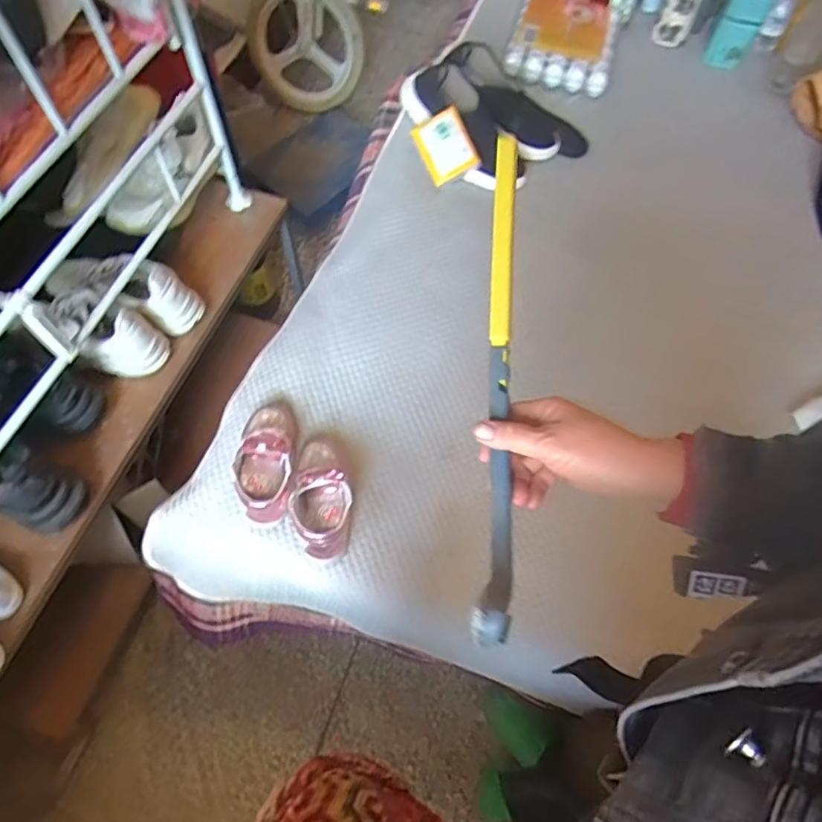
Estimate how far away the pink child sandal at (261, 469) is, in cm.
78.7
